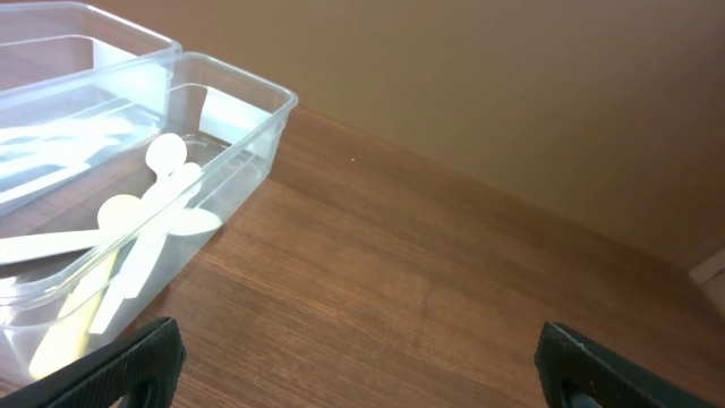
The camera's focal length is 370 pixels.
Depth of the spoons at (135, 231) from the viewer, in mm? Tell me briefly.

Maybe 197 millimeters.

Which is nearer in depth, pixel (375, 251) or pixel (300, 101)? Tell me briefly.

That would be pixel (375, 251).

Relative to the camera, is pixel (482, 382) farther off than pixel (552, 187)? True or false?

False

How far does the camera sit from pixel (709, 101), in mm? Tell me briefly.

The camera is 492 millimeters from pixel (709, 101).

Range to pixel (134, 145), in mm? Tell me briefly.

Depth: 392 millimeters.

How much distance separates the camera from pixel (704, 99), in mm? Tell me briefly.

The camera is 492 millimeters from pixel (704, 99).

